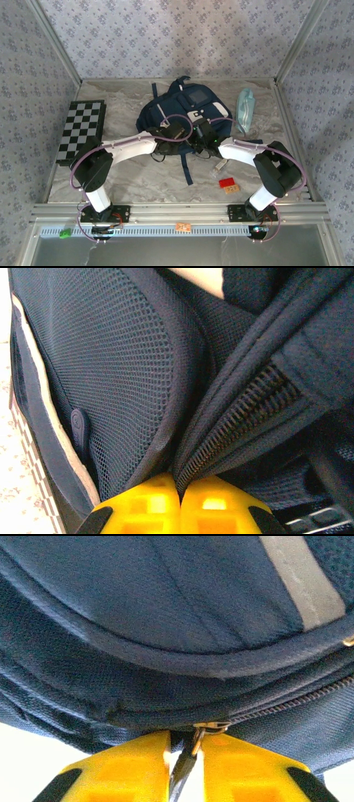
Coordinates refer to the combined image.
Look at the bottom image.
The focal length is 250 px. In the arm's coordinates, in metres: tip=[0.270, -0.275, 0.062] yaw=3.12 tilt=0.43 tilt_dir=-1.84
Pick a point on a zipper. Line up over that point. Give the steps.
Zipper: at (303, 697)
Going straight down, the gripper lands at: (179, 741)
Offset right in the image ≈ 0.037 m
Offset up in the image ≈ 0.020 m
Image right, in the arm's axes = (cos(yaw), sin(yaw)) = (cos(3.12), sin(3.12)) = (-1.000, 0.022)
Image up, in the arm's axes = (-sin(yaw), cos(yaw)) = (-0.022, -1.000)
Move = offset right × image right + offset up × image up = 0.037 × (-1.000, 0.022) + 0.020 × (-0.022, -1.000) = (-0.037, -0.019) m
Target = tip + move = (0.270, -0.275) + (-0.037, -0.019) = (0.233, -0.294) m
Length of the move = √((-0.037)² + (-0.019)²) = 0.042 m
Lined up to begin with (within 0.02 m)? 0.042 ≥ 0.02, so no
